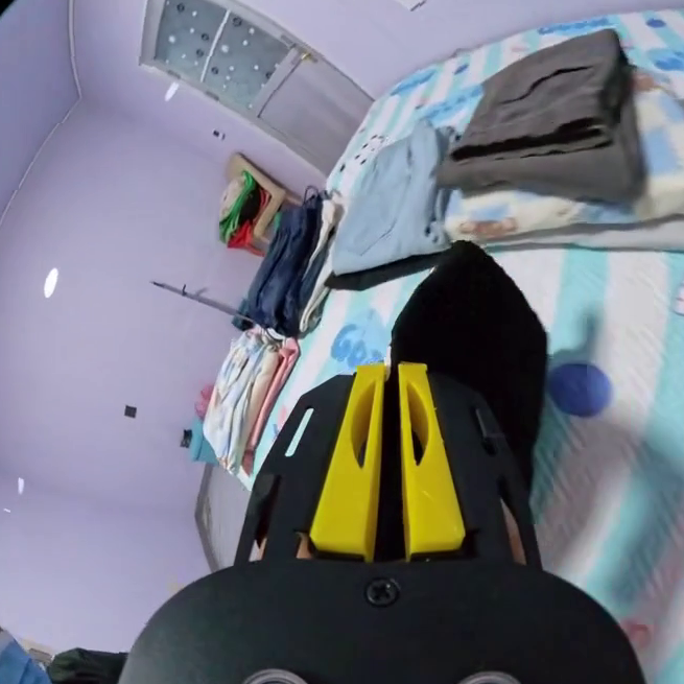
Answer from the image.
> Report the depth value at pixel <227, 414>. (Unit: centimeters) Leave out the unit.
64.5
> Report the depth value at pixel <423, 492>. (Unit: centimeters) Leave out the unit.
6.5
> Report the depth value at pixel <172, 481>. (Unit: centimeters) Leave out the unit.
208.6
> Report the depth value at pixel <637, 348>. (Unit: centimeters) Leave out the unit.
17.7
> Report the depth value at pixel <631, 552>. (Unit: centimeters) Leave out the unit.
11.8
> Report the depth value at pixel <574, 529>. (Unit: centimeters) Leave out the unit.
16.5
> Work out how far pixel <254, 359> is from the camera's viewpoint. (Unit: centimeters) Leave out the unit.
66.1
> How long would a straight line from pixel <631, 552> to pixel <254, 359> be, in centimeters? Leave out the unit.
69.9
